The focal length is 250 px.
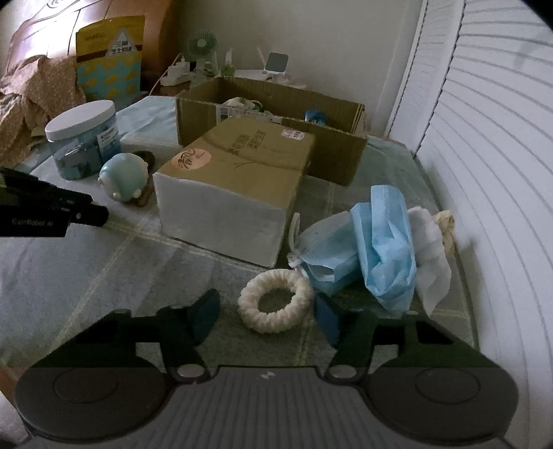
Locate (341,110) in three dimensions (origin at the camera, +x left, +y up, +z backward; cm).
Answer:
(-10.7, 18.5, -33.3)

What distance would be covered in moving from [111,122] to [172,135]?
10.1 centimetres

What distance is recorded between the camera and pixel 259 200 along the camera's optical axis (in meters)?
0.15

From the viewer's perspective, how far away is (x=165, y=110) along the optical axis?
405 millimetres

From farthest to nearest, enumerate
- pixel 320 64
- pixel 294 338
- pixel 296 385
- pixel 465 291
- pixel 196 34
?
pixel 320 64, pixel 196 34, pixel 465 291, pixel 294 338, pixel 296 385

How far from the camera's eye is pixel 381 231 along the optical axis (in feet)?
0.53

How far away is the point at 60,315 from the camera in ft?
0.44

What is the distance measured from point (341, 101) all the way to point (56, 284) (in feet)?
1.31

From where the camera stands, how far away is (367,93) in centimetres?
80.3

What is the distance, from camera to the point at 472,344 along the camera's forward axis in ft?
0.50

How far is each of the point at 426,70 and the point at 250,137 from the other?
63.1 centimetres

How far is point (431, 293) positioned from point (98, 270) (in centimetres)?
25.6

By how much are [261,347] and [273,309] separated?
2.7 centimetres

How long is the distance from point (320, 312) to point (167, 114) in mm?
424

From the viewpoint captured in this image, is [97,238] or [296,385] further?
[97,238]

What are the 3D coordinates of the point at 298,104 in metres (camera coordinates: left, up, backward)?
(-0.046, 0.196, -0.347)

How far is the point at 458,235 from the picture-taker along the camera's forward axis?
0.814 ft

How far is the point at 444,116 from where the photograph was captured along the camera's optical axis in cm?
32.3

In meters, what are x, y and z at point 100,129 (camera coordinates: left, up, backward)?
(0.192, 0.123, -0.233)

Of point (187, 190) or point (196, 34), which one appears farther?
point (196, 34)

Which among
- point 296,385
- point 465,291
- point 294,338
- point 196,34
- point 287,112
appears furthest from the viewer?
point 196,34

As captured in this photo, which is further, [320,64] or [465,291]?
[320,64]

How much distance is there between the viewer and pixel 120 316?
0.08 meters
